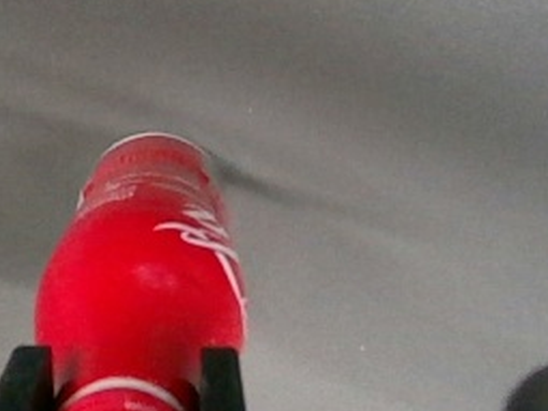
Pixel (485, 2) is 0 cm above the table.
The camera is 29 cm above the table.
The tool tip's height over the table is 15 cm.
